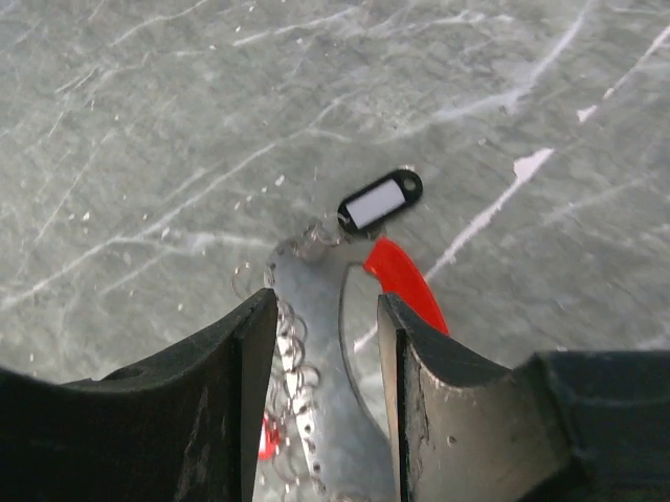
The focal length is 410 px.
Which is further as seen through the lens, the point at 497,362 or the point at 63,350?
the point at 63,350

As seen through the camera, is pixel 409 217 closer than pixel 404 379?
No

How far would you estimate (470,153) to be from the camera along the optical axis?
8.49 inches

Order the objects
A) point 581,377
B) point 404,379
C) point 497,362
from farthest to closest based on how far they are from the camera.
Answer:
point 497,362
point 404,379
point 581,377

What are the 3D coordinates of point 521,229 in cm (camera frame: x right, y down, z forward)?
(8.9, -0.9, 20.4)

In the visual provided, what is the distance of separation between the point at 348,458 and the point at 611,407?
20.4 centimetres

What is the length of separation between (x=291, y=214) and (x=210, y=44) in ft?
0.44

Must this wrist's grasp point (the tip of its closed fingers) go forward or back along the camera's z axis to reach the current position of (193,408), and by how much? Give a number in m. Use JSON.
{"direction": "back", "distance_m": 0.087}

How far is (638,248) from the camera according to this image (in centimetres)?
18.9

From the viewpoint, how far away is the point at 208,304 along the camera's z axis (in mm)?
245

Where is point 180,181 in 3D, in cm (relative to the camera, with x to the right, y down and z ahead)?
(-10.4, -4.3, 26.3)

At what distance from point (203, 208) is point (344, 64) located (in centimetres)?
12.2

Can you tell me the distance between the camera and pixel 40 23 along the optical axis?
32.0 cm

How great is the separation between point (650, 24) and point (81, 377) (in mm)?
379

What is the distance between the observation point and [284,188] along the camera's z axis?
0.795 ft

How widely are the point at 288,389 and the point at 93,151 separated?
0.21 metres

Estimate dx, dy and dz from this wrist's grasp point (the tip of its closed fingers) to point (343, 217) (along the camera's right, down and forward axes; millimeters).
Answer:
(4, -34, 80)

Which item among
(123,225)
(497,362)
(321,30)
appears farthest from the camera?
(123,225)

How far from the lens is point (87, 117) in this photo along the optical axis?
11.53 inches

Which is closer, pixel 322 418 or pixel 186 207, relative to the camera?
pixel 322 418

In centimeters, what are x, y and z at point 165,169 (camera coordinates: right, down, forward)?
(-11.5, -5.1, 26.7)

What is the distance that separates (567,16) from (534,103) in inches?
1.95

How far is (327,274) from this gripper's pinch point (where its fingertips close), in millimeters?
78

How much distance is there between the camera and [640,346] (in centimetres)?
18.3

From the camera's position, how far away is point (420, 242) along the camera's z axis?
0.710 ft

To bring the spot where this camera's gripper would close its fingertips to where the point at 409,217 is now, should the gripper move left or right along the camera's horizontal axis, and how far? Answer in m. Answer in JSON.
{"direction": "right", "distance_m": 0.039}

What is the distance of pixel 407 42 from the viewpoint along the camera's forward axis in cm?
23.4
